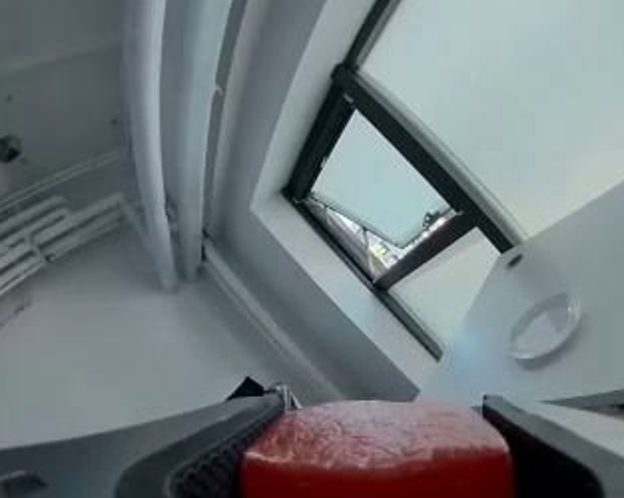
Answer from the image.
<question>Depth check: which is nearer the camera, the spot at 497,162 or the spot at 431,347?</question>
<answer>the spot at 497,162</answer>
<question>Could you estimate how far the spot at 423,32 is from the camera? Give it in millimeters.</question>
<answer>about 969 mm</answer>
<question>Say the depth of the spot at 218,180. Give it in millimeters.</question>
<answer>about 1836 mm</answer>
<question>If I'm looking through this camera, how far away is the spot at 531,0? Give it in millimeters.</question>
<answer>about 644 mm</answer>
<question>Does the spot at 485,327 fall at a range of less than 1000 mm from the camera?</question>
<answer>yes</answer>
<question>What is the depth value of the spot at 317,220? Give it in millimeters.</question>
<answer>about 1962 mm</answer>
